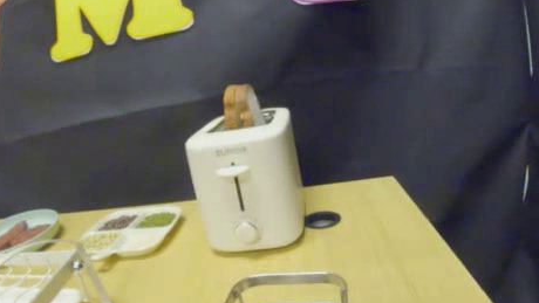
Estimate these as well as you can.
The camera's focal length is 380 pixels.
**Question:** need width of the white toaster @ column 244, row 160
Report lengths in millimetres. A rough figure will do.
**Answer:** ~123 mm

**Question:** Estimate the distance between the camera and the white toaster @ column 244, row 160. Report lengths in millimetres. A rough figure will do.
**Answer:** ~400 mm

